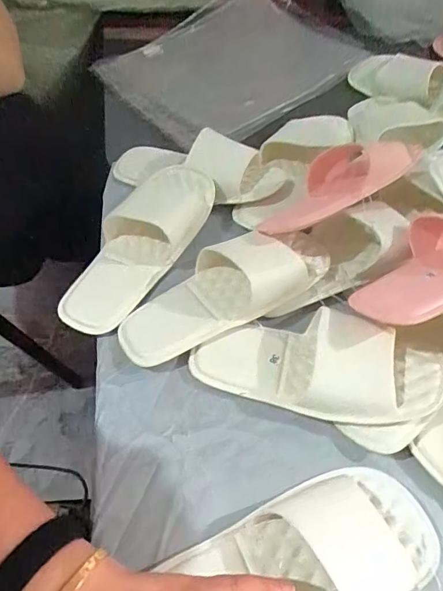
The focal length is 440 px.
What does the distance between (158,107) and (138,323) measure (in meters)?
0.395

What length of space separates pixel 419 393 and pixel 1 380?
106.3 cm

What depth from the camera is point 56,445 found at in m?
1.041

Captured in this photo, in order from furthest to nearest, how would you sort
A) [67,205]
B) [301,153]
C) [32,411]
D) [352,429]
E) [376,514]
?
[32,411], [67,205], [301,153], [352,429], [376,514]

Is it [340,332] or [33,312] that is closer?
[340,332]

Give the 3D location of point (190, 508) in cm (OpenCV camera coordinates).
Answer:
(-2.5, 17.2, 35.4)

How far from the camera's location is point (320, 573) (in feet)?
1.075

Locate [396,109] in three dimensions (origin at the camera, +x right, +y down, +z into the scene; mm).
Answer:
(271, -287, 679)

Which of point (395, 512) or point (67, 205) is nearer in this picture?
point (395, 512)

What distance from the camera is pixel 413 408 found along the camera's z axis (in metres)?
0.376

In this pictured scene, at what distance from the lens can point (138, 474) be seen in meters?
0.374

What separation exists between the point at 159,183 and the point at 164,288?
14.4cm

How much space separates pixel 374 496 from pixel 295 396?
0.101 meters

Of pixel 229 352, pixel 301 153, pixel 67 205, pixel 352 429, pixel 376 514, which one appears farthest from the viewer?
pixel 67 205

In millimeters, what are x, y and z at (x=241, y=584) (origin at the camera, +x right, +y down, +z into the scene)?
(13, 189, 286)

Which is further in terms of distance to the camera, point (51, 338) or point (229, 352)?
point (51, 338)

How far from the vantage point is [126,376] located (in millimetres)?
430

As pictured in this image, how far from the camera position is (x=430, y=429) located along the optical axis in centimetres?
39.1

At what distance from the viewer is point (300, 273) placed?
446 mm

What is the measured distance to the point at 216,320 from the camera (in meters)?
0.445

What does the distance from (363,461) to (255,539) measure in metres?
0.114

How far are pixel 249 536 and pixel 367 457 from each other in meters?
0.121

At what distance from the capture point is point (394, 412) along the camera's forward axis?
0.375 metres
